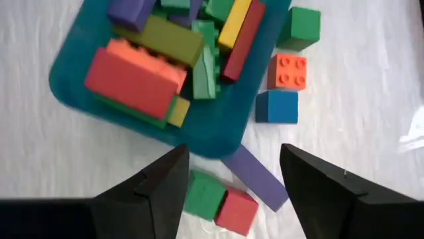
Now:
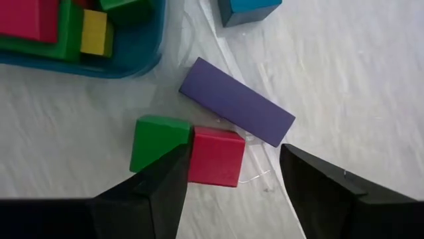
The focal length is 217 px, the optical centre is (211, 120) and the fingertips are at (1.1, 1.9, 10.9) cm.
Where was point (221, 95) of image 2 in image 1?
[247, 169]
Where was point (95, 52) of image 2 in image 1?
[177, 125]
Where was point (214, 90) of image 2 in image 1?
[243, 165]
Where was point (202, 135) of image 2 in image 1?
[232, 195]
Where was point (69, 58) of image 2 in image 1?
[164, 127]
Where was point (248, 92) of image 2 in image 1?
[263, 169]
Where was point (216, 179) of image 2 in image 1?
[235, 228]
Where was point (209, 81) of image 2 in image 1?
[242, 159]
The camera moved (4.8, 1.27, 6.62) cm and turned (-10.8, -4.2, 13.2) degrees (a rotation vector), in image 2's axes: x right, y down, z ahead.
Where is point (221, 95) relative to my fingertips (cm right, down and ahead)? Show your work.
Match in image 1: (247, 169)
Lens distortion: small
With the camera's turn undone = (247, 169) rotated by (10.8, 4.2, -13.2) degrees = (268, 117)
Shift in x = 268 − 221 = 47 px
Pixels from centre = 268 − 211 = 57 px
Depth = (focal length × move right − pixels from centre × move ahead) / shift = (217 × 4.8 − 57 × 6.62) / 47 = (1041.6 − 377.34) / 47 = 664.26 / 47 = 14.1 cm
Right of the camera = (x − centre x) × depth / focal length = (221 − 211) × 14.1 / 217 = 0.6 cm
Down from the camera = (y − centre y) × depth / focal length = (95 − 120) × 14.1 / 217 = -1.6 cm
Offset = (right, down, depth) − fingertips = (0.6, -1.6, 14.1) − (1.1, 1.9, 10.9) = (-0.5, -3.5, 3.2) cm
Between the fingers? no
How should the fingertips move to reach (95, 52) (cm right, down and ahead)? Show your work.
Match in image 1: (177, 125)
Lens distortion: small
With the camera's turn undone = (177, 125) rotated by (10.8, 4.2, -13.2) degrees = (190, 90)
Shift in x = 190 − 95 = 95 px
Pixels from centre = 190 − 211 = -21 px
Depth = (focal length × move right − pixels from centre × move ahead) / shift = (217 × 4.8 − (-21) × 6.62) / 95 = (1041.6 − (-139.02)) / 95 = 1180.62 / 95 = 12.4 cm
Right of the camera = (x − centre x) × depth / focal length = (95 − 211) × 12.4 / 217 = -6.6 cm
Down from the camera = (y − centre y) × depth / focal length = (52 − 120) × 12.4 / 217 = -3.9 cm
Offset = (right, down, depth) − fingertips = (-6.6, -3.9, 12.4) − (1.1, 1.9, 10.9) = (-7.7, -5.8, 1.5) cm
Between the fingers? no
